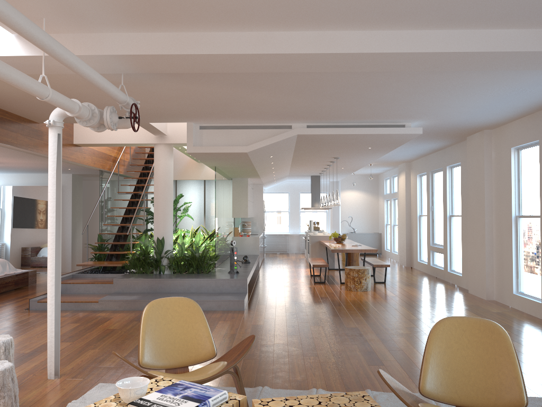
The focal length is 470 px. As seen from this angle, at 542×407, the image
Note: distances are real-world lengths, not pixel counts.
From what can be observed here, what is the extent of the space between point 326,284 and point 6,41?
6926 mm

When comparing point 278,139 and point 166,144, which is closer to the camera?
point 278,139

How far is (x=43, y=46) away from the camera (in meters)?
2.82

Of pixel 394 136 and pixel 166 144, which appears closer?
pixel 394 136

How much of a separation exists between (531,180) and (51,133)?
607 centimetres

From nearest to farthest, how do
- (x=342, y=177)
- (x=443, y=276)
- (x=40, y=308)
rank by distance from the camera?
(x=40, y=308), (x=443, y=276), (x=342, y=177)

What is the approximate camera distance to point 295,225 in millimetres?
16694

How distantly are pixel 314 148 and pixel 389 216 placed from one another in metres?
7.05

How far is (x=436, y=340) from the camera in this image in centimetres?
282

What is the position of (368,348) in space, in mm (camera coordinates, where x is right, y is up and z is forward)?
(990, -1476, 4786)

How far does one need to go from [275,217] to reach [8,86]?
12.4 m

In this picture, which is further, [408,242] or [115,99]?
[408,242]

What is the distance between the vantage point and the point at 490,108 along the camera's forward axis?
5.97 meters

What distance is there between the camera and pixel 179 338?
342 centimetres

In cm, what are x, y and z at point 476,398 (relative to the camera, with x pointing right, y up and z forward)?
(115, -109, 262)

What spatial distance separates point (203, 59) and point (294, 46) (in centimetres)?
74

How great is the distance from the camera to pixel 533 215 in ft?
21.3

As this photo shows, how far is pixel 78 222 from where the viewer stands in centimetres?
1159

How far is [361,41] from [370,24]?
0.50 feet

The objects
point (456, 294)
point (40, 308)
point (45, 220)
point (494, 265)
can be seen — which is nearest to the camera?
point (40, 308)

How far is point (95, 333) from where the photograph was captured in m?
5.43

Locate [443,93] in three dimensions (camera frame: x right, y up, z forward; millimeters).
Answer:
(1915, 1223, 5201)

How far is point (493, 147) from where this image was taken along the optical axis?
7.46 m
